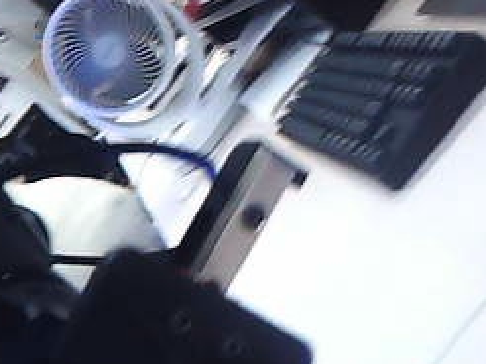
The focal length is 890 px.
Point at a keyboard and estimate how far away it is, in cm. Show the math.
Pixel: (380, 97)
Edges: (336, 158), (430, 32)
Size in the image = sqrt((430 - 336)^2 + (158 - 32)^2) = 157 px
Actual size: about 13.3 cm
Depth = focal length * actual size / size in the image = 890 * 13.3 / 157 = 75.4 cm
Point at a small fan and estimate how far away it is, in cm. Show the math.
Pixel: (122, 56)
Edges: (83, 115), (166, 3)
Size in the image = sqrt((166 - 83)^2 + (115 - 3)^2) = 139 px
Actual size: about 21.5 cm
Depth = focal length * actual size / size in the image = 890 * 21.5 / 139 = 137.7 cm
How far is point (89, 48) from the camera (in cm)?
135.3
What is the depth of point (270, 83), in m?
1.288
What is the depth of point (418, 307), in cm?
58.1
